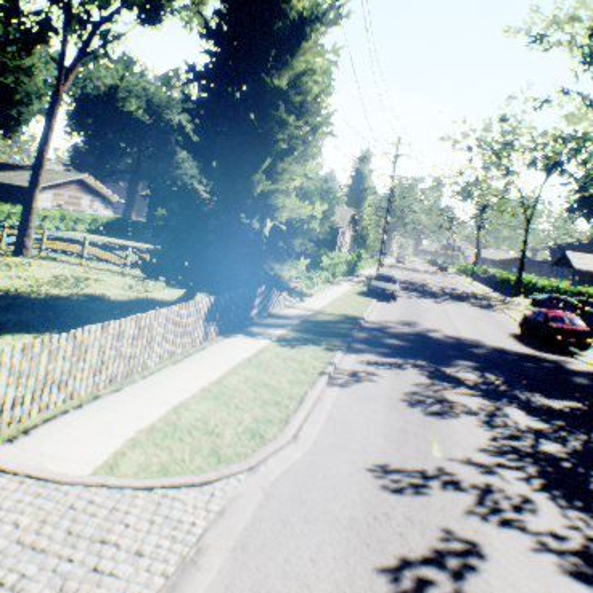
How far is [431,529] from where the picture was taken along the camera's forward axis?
699cm

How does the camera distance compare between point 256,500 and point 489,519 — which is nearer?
point 256,500

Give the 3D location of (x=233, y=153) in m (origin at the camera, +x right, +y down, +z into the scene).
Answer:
(-2.13, -4.93, 16.97)

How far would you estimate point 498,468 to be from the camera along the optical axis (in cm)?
932

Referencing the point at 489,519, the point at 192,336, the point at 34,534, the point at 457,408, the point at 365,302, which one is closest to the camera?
the point at 34,534

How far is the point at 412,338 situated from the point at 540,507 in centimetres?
1277

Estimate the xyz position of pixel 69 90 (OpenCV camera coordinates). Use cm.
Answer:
(-2414, -2202, 5205)

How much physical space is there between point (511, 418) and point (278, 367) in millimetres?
5486

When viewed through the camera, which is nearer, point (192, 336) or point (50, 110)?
point (192, 336)

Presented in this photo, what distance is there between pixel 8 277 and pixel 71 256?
764cm

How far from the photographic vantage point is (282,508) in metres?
6.87

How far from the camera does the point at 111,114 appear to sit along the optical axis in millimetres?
60162

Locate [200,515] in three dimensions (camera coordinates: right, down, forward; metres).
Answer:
(-1.11, 2.46, 6.41)

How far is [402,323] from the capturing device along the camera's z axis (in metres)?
24.3

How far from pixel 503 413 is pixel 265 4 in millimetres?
13793

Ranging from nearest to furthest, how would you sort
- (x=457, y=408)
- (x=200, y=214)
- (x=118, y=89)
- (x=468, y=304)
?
(x=457, y=408) < (x=200, y=214) < (x=468, y=304) < (x=118, y=89)

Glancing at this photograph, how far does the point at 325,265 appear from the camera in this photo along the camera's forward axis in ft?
115

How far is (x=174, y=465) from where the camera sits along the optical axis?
7300 millimetres

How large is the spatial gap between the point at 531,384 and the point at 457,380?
105 inches

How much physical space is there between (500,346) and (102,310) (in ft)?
52.4

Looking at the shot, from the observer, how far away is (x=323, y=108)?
17384 millimetres

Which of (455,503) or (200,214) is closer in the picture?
(455,503)

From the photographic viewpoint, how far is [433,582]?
596cm
